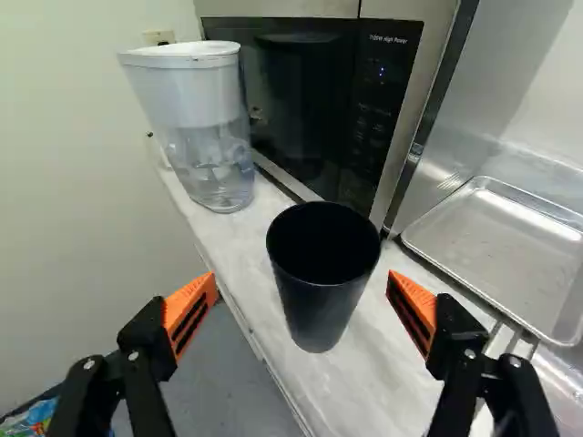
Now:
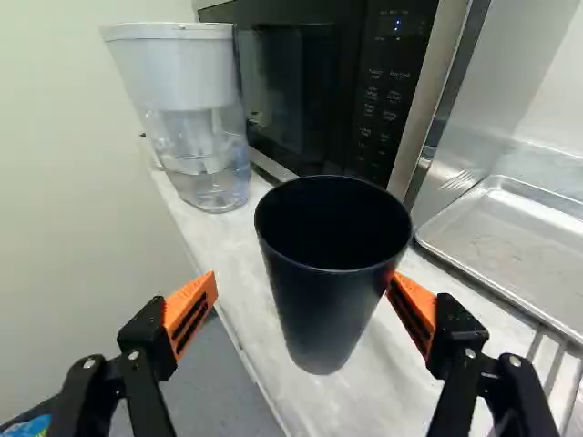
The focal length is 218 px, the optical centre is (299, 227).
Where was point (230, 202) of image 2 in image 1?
[237, 203]
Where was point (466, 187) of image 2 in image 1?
[453, 187]
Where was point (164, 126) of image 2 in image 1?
[177, 139]
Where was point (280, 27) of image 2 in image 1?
[281, 51]
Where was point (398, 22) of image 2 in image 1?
[382, 69]
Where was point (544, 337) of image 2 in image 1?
[502, 325]
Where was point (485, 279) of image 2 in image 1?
[456, 276]
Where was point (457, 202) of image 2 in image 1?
[443, 203]
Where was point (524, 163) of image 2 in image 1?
[508, 165]
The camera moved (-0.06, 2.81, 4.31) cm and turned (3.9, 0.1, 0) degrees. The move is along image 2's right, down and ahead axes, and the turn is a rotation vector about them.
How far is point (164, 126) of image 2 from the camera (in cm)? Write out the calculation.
In image 1: (177, 139)
Lens distortion: small
Corrected for the turn = (177, 139) rotated by (-3.9, -0.1, 0) degrees = (180, 156)
Disparity in y = 156 - 126 = 30 px
Pixels from centre = 156 - 227 = -71 px
Depth = (focal length × move down - pixels from centre × move ahead) / disparity = (218 × 2.81 - (-71) × 4.31) / 30 = (612.58 - (-306.01)) / 30 = 918.59 / 30 = 30.6 cm
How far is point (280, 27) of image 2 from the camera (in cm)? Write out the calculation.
In image 1: (281, 51)
Lens distortion: small
Corrected for the turn = (281, 51) rotated by (-3.9, -0.1, 0) degrees = (282, 74)
Disparity in y = 74 - 27 = 47 px
Pixels from centre = 74 - 227 = -153 px
Depth = (focal length × move down - pixels from centre × move ahead) / disparity = (218 × 2.81 - (-153) × 4.31) / 47 = (612.58 - (-659.43)) / 47 = 1272.01 / 47 = 27.1 cm
